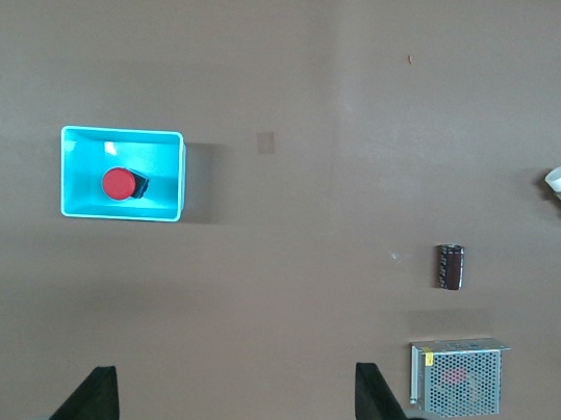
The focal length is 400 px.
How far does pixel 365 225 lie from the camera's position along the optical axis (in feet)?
1.90

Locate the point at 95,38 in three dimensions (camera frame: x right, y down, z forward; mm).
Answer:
(-247, -228, 531)

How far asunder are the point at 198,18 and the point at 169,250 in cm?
31.7

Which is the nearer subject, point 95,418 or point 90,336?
point 95,418

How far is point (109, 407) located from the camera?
0.457 feet

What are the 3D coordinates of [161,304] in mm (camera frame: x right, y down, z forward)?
(-169, 134, 564)

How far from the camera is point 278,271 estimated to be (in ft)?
1.88

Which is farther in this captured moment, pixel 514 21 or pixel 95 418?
pixel 514 21

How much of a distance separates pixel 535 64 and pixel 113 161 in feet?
1.98

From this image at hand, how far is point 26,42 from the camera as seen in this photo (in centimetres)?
52.4

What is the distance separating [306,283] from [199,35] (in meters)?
0.37

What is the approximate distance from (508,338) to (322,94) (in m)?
0.46

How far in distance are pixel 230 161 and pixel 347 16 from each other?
0.25 m

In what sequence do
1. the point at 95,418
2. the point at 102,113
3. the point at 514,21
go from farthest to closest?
1. the point at 514,21
2. the point at 102,113
3. the point at 95,418

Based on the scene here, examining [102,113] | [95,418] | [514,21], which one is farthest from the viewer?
[514,21]

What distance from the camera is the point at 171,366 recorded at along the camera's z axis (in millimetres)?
571

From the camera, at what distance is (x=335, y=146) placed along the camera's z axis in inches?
22.35

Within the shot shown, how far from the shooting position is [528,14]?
576 millimetres

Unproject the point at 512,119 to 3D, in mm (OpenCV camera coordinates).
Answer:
(329, -129, 585)

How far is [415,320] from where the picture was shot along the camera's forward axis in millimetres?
597

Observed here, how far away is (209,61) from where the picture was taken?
54.5cm

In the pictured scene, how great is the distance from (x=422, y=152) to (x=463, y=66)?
13.1 cm
